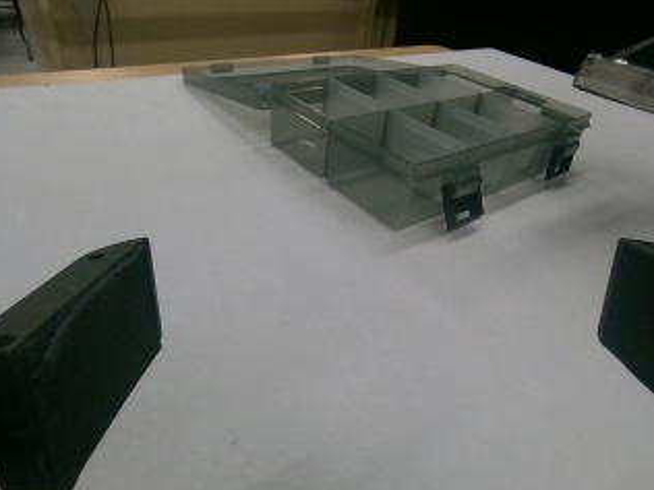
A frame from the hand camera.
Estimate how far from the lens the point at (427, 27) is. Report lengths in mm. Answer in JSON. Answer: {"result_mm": 1469}
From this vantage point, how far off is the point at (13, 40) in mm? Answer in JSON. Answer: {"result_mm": 2709}
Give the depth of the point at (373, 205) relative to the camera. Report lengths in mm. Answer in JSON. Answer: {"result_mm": 250}
